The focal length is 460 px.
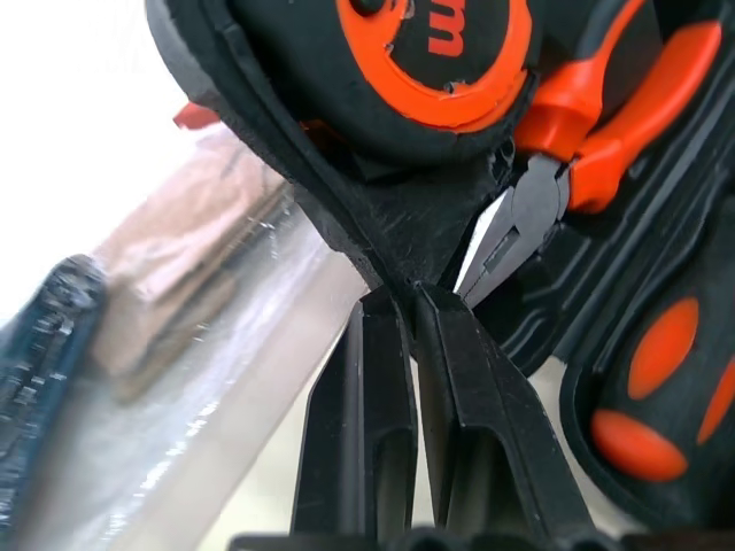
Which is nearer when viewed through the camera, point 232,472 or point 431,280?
point 431,280

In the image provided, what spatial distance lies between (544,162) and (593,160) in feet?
0.06

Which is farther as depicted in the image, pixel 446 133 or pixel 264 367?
pixel 264 367

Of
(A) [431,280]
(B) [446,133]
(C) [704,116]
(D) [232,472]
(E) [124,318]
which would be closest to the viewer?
(B) [446,133]

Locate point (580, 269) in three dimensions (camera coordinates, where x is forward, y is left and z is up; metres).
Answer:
(0.146, -0.069, 0.003)

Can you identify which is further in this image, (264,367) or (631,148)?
(264,367)

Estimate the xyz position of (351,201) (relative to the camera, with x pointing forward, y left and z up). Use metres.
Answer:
(0.094, 0.003, 0.016)

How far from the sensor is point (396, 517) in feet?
0.20

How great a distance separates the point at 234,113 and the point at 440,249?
6.0cm

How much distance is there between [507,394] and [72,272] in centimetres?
31.4

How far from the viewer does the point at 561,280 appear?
0.15 metres

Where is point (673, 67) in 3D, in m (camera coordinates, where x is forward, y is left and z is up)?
(0.142, -0.097, 0.067)

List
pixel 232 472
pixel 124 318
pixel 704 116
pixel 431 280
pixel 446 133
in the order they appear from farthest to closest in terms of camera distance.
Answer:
pixel 124 318, pixel 232 472, pixel 704 116, pixel 431 280, pixel 446 133

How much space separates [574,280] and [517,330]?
0.02 metres

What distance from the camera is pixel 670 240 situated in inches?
5.63

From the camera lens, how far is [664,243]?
0.14 metres

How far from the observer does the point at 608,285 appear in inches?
5.67

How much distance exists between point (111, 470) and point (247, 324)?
10.6 centimetres

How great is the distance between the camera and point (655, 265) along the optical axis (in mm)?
142

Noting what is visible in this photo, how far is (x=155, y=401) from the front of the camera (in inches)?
10.29

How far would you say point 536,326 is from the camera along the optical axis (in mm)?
146

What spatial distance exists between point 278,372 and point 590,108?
7.16 inches

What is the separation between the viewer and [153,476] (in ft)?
0.75
